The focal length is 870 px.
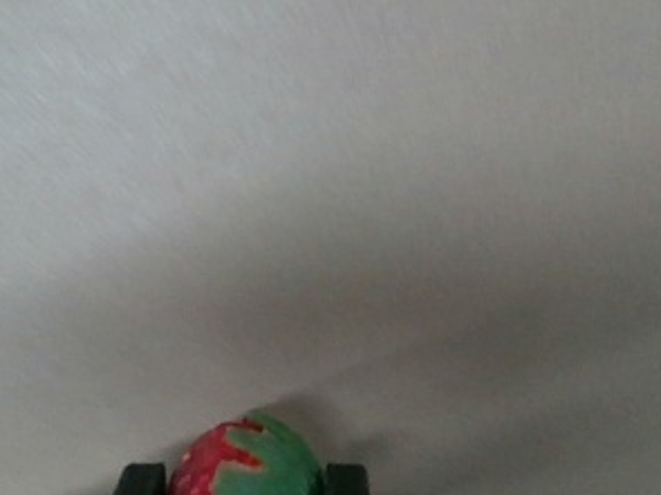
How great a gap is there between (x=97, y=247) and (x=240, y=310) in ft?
0.104

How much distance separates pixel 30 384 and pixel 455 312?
0.288 ft

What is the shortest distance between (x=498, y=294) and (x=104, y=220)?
82mm

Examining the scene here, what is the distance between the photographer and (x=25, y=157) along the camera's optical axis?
6.75 inches

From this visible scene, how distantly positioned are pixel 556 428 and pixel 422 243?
0.157 ft

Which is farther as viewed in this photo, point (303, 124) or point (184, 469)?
point (303, 124)

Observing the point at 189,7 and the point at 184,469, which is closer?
the point at 184,469

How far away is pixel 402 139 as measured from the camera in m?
0.177

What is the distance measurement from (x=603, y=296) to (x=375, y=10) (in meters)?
0.076

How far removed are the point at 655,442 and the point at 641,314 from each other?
2.7cm

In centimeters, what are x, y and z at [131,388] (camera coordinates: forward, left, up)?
(17.7, 4.1, -2.8)

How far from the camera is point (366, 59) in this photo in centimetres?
17.5

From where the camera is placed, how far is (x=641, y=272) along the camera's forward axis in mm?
183

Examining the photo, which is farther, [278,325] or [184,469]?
[278,325]

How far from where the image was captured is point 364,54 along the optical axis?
17.5cm

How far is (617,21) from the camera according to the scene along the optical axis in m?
0.179

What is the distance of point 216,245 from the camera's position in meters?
0.176

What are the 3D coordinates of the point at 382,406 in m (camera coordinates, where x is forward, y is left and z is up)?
(0.181, -0.010, -0.032)

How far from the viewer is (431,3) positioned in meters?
0.176

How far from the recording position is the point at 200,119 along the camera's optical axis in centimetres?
17.4

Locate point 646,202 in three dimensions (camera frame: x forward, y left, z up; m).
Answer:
(0.182, -0.065, 0.010)
